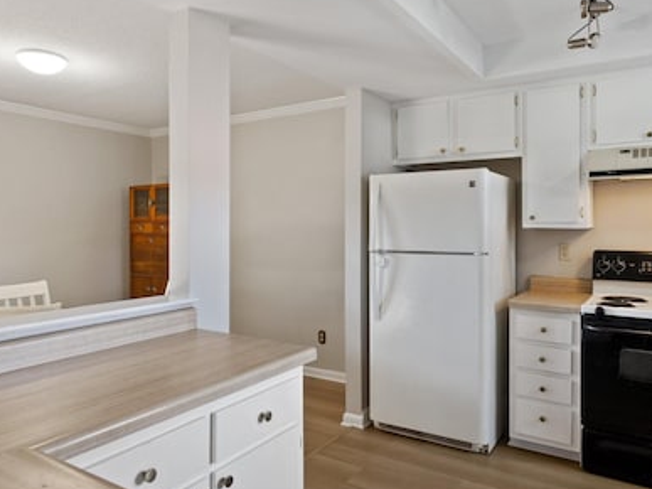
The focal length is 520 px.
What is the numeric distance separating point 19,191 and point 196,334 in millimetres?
3246

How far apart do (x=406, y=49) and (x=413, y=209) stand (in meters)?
0.96

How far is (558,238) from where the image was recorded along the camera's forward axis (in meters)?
3.33

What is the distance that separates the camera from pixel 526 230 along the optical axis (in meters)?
3.44

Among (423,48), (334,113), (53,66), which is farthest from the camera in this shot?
(334,113)

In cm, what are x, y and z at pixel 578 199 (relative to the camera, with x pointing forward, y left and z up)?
(299, -149, 26)

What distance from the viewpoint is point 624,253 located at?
3048 millimetres

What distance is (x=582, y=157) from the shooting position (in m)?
2.95

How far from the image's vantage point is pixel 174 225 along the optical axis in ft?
6.83

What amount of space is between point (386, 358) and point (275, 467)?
1.73m

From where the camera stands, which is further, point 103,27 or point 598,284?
point 598,284

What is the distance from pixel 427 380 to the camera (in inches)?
122

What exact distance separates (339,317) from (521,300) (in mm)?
1631

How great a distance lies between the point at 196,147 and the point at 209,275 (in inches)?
20.5

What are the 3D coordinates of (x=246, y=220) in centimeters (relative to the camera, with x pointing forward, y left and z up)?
(473, 72, 23)

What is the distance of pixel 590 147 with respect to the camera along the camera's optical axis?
292cm

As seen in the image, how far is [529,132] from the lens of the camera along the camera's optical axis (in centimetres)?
310

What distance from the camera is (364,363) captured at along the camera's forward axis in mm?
3432

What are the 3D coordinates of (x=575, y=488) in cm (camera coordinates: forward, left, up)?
(259, -125, -122)

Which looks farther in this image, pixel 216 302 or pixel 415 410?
pixel 415 410

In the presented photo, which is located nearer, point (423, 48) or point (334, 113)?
point (423, 48)

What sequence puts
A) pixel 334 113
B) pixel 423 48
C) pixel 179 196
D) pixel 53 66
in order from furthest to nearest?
pixel 334 113, pixel 53 66, pixel 423 48, pixel 179 196

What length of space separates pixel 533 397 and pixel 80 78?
3535mm
